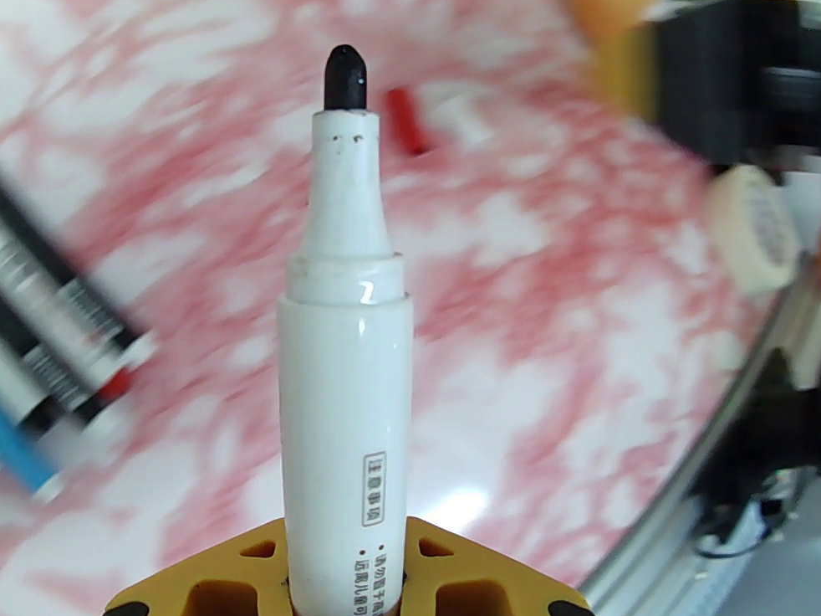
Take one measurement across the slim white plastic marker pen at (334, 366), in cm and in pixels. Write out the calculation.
Actual size ≈ 1.4 cm
Edges: (279, 366), (410, 366)
Apparent size = 410 − 279 = 131 px
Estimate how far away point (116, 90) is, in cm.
25.8
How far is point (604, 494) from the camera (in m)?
0.28
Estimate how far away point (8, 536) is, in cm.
17.8
